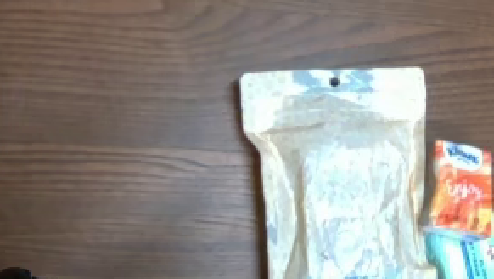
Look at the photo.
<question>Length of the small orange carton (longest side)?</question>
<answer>7.2 cm</answer>
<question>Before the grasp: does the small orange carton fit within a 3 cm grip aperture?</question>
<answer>no</answer>
